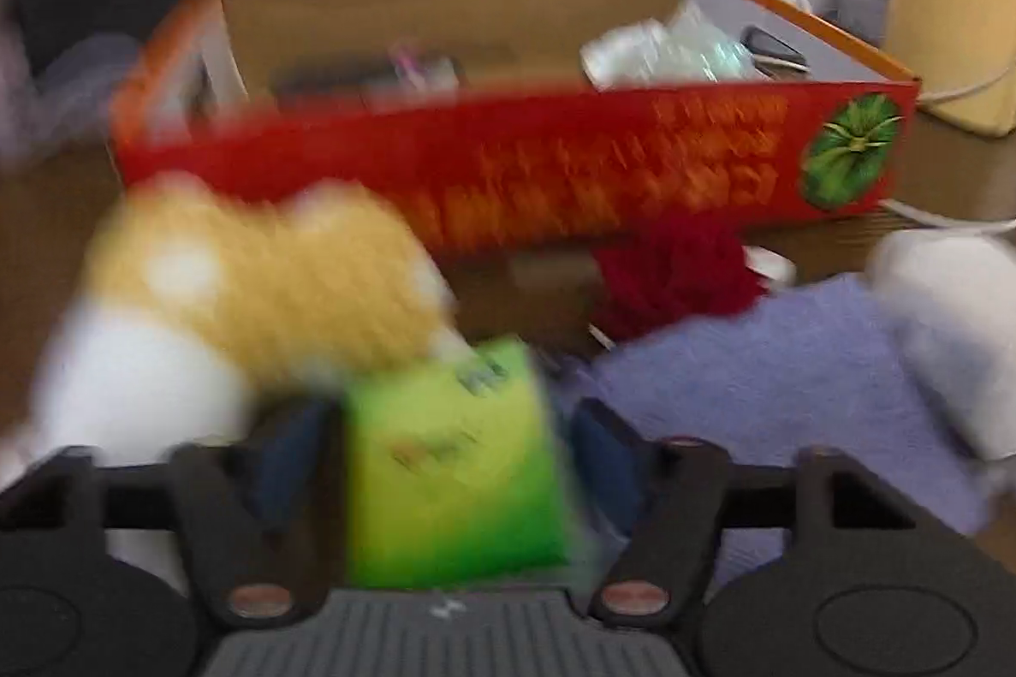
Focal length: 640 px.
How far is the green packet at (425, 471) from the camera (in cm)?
14.5
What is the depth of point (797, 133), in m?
0.22
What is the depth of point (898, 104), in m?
0.22
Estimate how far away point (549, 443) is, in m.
0.14
